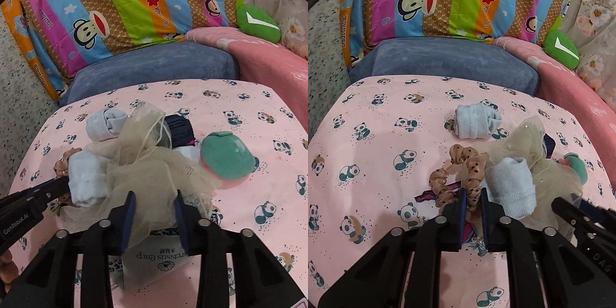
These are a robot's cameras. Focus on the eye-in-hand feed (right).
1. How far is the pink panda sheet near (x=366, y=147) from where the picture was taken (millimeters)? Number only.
171
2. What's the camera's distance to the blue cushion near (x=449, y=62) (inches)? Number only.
15.3
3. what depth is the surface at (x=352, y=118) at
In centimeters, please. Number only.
19.4
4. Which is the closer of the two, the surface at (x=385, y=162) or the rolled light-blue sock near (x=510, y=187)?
rolled light-blue sock near (x=510, y=187)
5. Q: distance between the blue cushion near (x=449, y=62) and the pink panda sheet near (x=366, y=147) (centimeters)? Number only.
36.3
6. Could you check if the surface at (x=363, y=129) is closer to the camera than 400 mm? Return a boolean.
True
